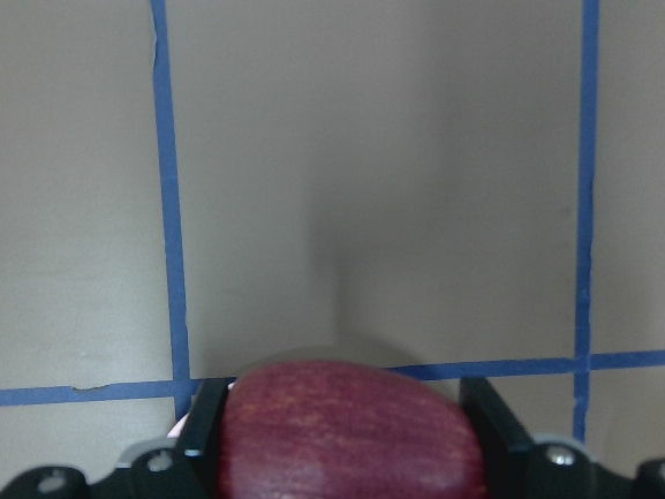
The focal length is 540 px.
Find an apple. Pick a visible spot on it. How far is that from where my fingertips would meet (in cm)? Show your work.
Where the fingertips would meet: at (344, 405), depth ≈ 15.9 cm
Apple: at (346, 455), depth ≈ 13.8 cm
Ahead = object depth - fingertip depth = 13.8 - 15.9 = -2.1 cm
Right of the fingertips ≈ -0.1 cm
Down from the fingertips ≈ 0.8 cm
Total distance = sqrt(ahead^2 + right^2 + down^2) = sqrt((-2.1)^2 + (-0.1)^2 + 0.8^2) = 2.2 cm
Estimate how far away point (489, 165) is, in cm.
31.0
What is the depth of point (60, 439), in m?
0.316
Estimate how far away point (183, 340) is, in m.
0.313
